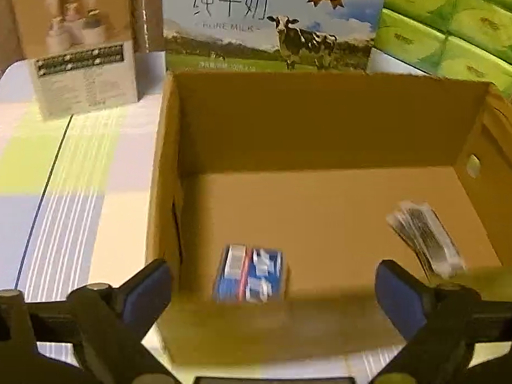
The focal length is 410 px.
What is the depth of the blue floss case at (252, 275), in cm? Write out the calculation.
True size ≈ 5.3 cm
Edges: (218, 272), (285, 278)
Size in pixels = √((285 − 218)² + (278 − 272)²) = 67 px
Distance from the camera = focal length × true size / size in pixels = 410 × 5.3 / 67 = 32.4 cm
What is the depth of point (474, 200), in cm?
43.6
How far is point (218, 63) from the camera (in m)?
0.529
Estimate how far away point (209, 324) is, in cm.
21.8
